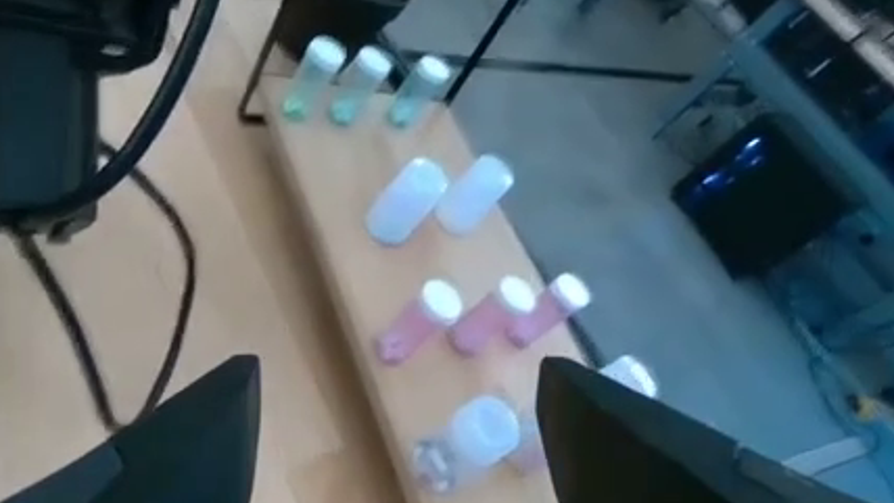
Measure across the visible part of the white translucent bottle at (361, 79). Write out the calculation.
True size ~ 6.6 cm
Edge pixels: (332, 120), (381, 53)
Apparent size = sqrt((381 - 332)**2 + (120 - 53)**2) = 83 px
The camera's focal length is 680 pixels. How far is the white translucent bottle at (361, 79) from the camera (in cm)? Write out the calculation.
Depth = focal length * true size / apparent size = 680 * 6.6 / 83 = 54.1 cm
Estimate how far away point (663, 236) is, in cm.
270.9
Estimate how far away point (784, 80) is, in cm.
272.6
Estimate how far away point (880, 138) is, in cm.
263.3
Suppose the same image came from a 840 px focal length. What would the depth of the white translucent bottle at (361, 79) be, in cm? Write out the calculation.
Depth = focal length * true size / apparent size = 840 * 6.6 / 83 = 66.8 cm
